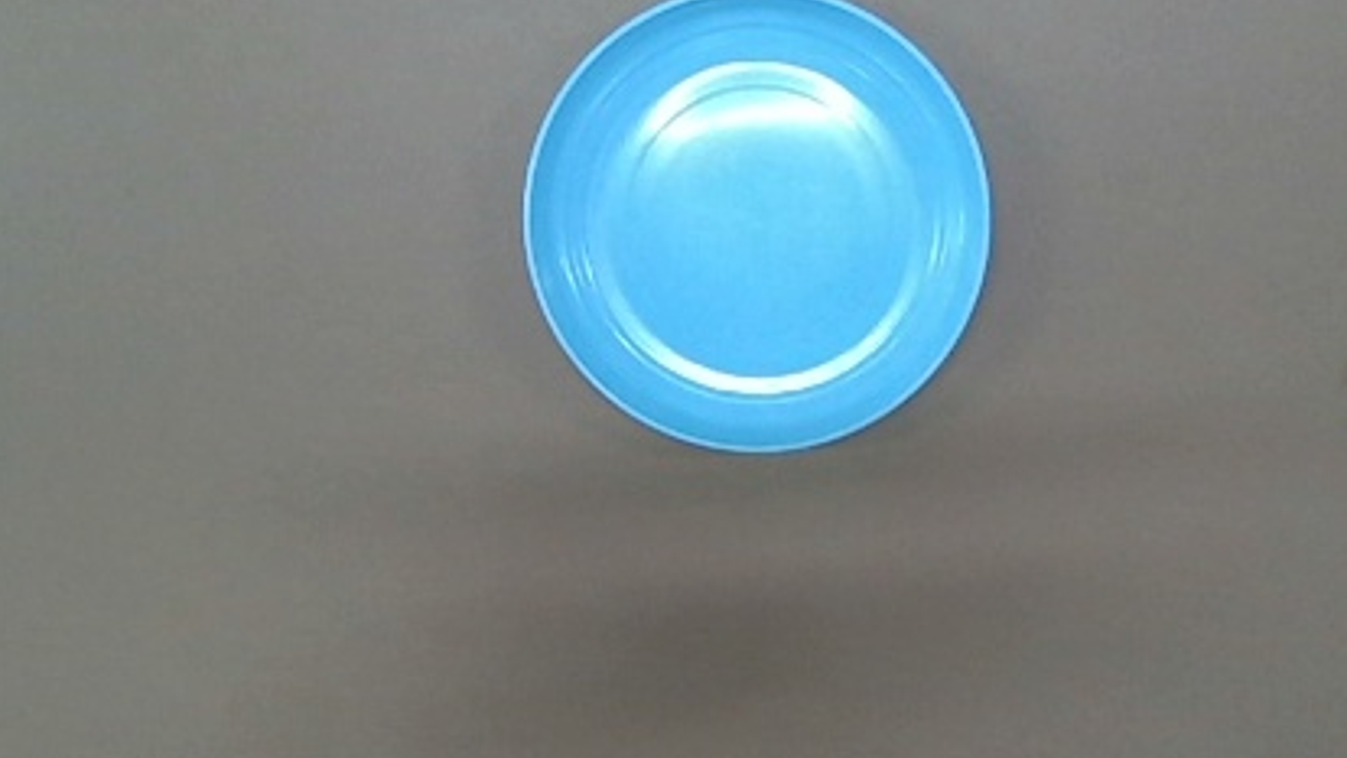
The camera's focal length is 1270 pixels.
> Determine whether the blue plate is narrower than 0.13 meters. Answer yes or no.
no
> Depth of the blue plate from the viewer? Round it.
0.55 meters
